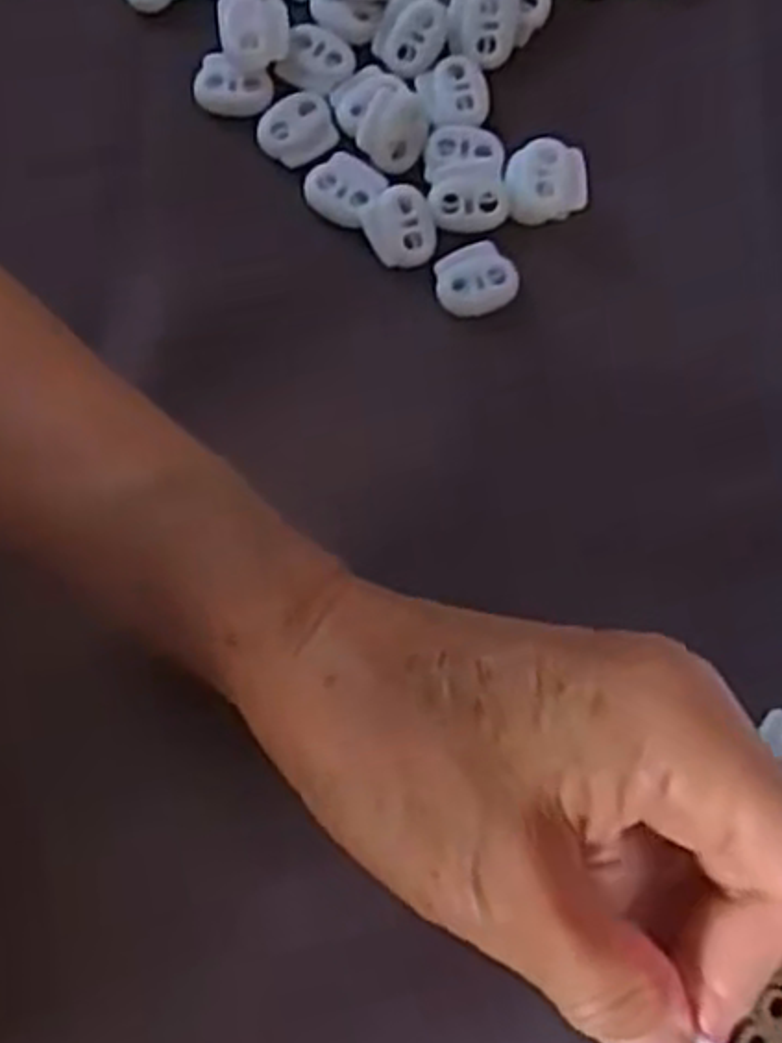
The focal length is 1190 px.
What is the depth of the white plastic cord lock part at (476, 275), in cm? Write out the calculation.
Opposite edges: (434, 280), (519, 280)
Real size: about 2.3 cm
Size in pixels = 519 - 434 = 85 px
Distance from the camera = focal length * real size / size in pixels = 1190 * 2.3 / 85 = 32.2 cm
